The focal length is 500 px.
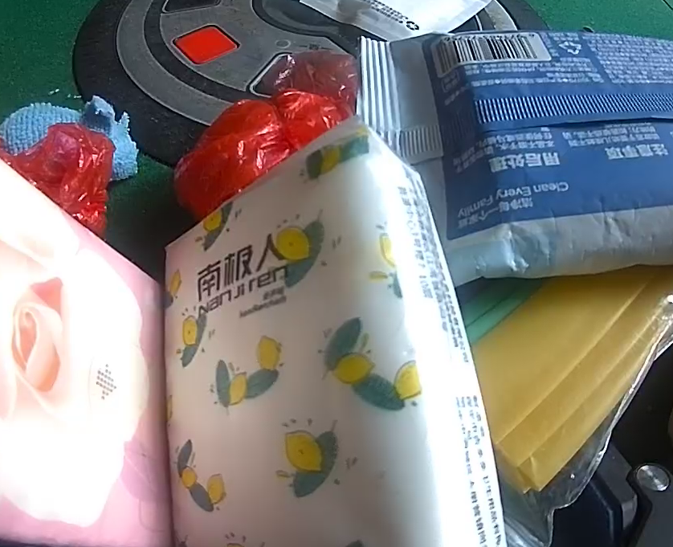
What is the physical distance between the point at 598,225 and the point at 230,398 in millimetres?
73

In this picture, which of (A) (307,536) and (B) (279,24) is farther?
(B) (279,24)

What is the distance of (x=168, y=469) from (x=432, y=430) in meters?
0.051

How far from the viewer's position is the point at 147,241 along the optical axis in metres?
0.133

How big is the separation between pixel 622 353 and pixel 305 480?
6.4cm

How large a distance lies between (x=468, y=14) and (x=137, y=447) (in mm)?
213

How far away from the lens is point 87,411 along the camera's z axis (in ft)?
0.230

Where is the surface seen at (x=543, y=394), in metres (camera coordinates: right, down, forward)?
(0.037, 0.022, 0.082)

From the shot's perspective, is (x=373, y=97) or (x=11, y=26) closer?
(x=373, y=97)

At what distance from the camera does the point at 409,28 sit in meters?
0.187

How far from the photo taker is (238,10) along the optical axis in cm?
19.6

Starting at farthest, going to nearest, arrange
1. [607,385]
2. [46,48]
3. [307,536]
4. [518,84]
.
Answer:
[46,48], [518,84], [607,385], [307,536]

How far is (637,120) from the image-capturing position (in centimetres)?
9.2

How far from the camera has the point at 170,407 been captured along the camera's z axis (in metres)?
0.087

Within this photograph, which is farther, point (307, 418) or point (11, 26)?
point (11, 26)

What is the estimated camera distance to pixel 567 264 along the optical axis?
0.087 meters

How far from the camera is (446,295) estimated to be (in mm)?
76

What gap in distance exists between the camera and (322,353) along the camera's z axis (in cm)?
7.0

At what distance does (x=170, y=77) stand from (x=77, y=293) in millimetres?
124

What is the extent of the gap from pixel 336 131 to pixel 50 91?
14.7 centimetres

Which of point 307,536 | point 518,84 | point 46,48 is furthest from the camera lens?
point 46,48

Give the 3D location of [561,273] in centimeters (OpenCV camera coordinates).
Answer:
(4.3, 0.1, 8.9)

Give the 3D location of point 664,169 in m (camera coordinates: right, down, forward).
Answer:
(0.069, -0.020, 0.086)
